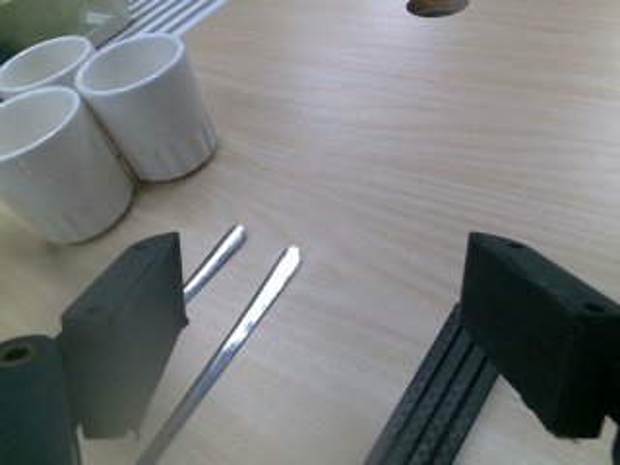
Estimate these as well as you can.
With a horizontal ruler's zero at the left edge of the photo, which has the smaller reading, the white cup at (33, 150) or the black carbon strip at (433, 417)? the white cup
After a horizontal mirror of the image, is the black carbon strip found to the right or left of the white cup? left
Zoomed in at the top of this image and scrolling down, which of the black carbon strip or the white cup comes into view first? the white cup
